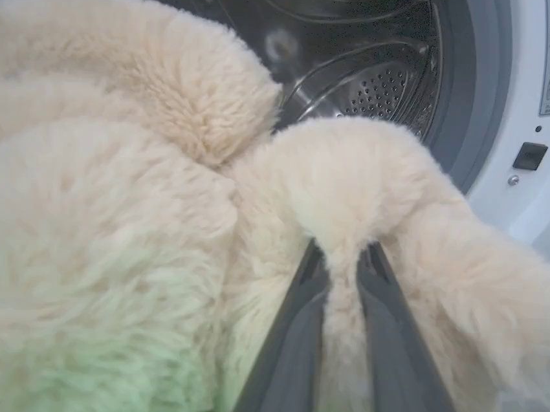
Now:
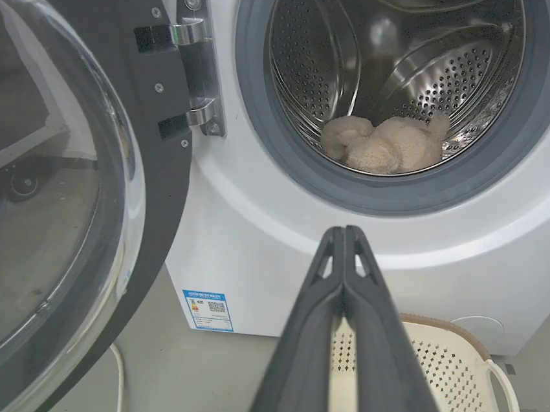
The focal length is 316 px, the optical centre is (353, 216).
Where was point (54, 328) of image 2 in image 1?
out of view
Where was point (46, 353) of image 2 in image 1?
out of view
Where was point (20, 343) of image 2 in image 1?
out of view
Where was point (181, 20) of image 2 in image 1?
out of view
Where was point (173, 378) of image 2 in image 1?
out of view
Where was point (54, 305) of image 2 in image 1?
out of view
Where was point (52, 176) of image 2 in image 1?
out of view
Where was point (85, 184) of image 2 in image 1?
out of view
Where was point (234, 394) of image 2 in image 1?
out of view
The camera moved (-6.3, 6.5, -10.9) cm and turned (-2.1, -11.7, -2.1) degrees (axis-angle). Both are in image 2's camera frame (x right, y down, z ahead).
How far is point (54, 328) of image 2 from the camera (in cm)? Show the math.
In image 1: out of view, so can't triangulate
Estimated depth ~ 22.3 cm
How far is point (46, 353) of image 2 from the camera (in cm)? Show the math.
In image 1: out of view, so can't triangulate
Estimated depth ~ 20.2 cm
